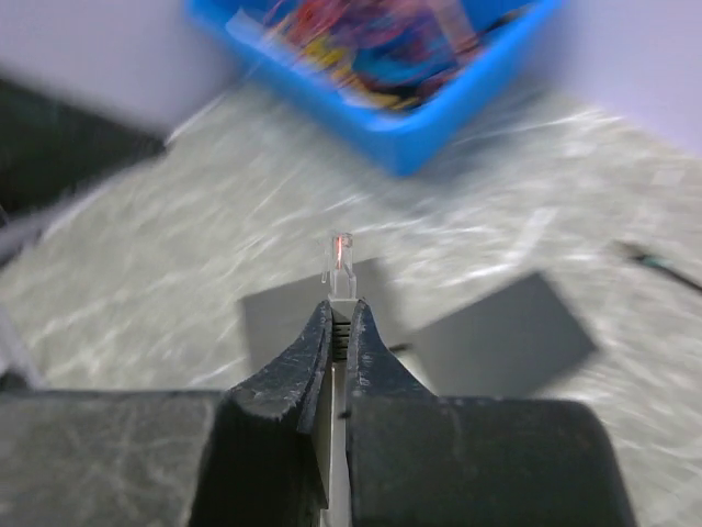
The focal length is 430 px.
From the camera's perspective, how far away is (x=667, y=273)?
0.447 metres

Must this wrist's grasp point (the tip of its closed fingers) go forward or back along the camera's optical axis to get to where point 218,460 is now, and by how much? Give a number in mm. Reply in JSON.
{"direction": "back", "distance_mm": 115}

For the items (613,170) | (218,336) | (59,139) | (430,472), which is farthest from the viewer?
(613,170)

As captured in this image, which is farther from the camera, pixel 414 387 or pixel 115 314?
pixel 115 314

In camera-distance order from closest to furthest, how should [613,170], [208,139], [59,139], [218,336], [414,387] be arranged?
1. [414,387]
2. [59,139]
3. [218,336]
4. [613,170]
5. [208,139]

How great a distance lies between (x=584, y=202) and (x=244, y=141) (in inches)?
17.45

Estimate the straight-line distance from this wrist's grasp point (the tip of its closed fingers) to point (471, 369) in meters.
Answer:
0.290

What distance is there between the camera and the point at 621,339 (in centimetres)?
42.3

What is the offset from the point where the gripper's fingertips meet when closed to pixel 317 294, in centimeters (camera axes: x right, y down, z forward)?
(-3.8, 1.7, 30.6)

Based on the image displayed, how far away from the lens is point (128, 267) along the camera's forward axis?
0.528 m

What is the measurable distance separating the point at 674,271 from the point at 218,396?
53.4 cm

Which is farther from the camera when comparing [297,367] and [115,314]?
[115,314]

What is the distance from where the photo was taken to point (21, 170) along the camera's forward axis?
0.178 meters

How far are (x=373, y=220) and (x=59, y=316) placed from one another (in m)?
0.391

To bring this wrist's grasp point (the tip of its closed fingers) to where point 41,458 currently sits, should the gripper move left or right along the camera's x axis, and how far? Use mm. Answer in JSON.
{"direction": "left", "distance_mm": 18}

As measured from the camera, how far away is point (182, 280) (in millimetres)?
511

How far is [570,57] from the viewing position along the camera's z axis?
541mm

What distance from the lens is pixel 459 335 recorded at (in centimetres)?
42.0

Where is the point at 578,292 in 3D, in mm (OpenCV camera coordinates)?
(229, 33, 449)

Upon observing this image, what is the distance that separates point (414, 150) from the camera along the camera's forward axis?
492 millimetres

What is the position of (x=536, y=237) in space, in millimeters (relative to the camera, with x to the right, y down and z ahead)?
(199, -27, 483)

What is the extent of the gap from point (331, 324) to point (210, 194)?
49.1 cm

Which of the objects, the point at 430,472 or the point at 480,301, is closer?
the point at 430,472

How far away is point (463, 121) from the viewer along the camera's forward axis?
54.0 centimetres

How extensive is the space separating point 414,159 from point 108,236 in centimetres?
40.1

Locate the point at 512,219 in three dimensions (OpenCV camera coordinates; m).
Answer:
(0.177, -0.049, 0.496)

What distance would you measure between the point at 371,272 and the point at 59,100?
0.345m
